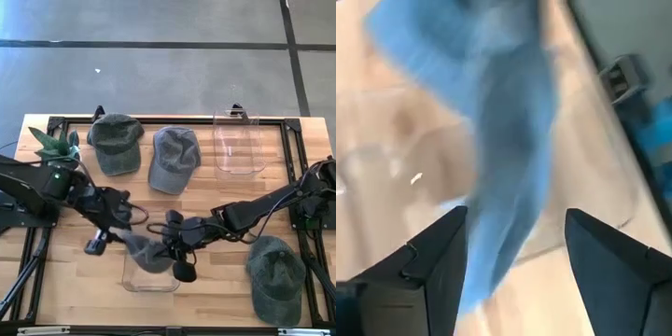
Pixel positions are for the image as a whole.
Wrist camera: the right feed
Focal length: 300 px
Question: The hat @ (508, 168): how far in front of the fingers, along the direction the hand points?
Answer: 0.054 metres

